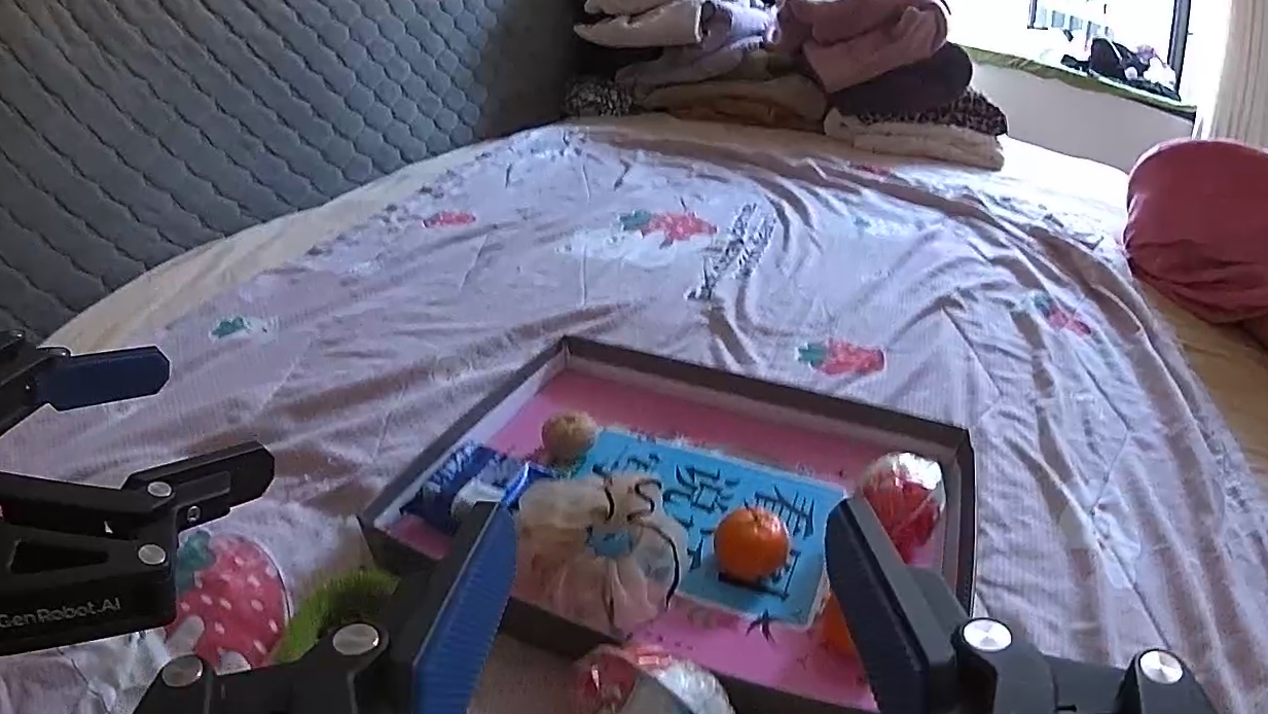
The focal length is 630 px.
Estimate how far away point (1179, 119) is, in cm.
203.0
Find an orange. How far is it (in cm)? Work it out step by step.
Position in the image: (753, 541)
Edges: (714, 544), (789, 544)
Span in pixels = 789 - 714 = 75 px
Real span ~ 3.8 cm
Distance from the camera = focal length * real span / span in pixels = 630 * 3.8 / 75 = 31.9 cm
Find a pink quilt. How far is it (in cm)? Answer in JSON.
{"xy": [1204, 203], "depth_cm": 59.8}
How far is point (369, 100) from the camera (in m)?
0.890
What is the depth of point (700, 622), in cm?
28.5
